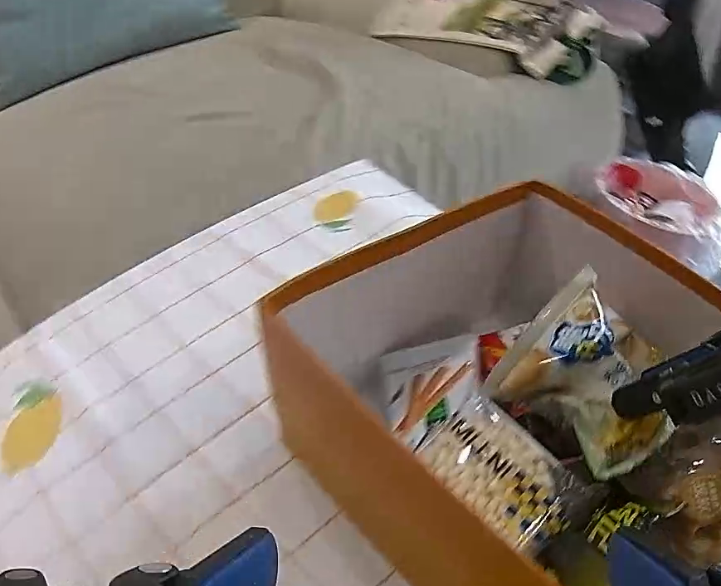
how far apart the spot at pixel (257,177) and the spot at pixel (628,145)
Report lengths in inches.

36.6

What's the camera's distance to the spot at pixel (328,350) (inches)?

13.8

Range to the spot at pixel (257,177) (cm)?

63.0

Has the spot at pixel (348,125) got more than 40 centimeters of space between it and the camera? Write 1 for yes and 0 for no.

1

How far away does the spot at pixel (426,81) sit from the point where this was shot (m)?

0.834

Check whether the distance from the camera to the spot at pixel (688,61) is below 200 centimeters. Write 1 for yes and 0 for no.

1

